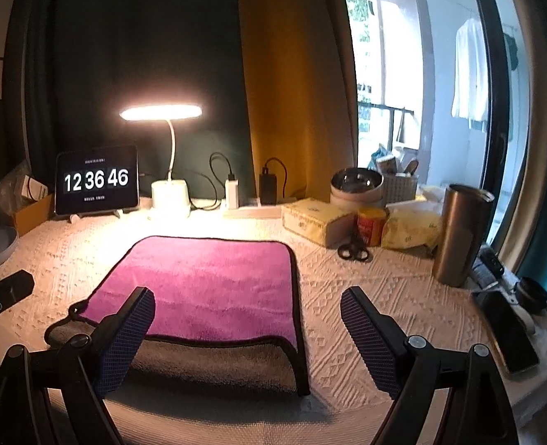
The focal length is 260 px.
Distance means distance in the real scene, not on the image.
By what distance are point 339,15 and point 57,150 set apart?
2.897 ft

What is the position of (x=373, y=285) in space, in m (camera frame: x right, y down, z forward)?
(0.154, 0.096, 0.362)

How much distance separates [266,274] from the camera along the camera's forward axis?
38.2cm

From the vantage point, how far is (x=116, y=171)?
57.3 cm

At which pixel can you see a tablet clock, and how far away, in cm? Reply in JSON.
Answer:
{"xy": [97, 185], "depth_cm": 54.9}

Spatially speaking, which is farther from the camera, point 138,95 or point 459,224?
point 138,95

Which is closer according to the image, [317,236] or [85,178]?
[317,236]

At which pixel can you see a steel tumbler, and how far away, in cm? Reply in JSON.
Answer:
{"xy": [460, 236], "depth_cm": 31.0}

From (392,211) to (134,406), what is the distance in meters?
0.494

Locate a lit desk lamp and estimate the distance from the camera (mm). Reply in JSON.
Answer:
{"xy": [168, 194], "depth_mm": 581}

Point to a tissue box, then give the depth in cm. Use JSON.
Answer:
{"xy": [313, 219], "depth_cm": 47.2}

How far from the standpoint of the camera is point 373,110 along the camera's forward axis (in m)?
2.125

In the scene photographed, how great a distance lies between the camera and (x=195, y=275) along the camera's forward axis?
0.371 m

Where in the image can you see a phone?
[507,331]

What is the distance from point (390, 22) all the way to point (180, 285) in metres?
2.762

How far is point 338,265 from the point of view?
417mm

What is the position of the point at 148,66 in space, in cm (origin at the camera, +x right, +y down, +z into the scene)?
(-30.9, -40.1, 50.4)

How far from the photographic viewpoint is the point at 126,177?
1.909 ft

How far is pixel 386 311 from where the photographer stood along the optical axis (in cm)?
30.7

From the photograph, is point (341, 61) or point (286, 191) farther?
point (286, 191)

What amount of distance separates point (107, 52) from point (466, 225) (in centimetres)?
89.2

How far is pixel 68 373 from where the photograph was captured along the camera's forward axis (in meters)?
0.046
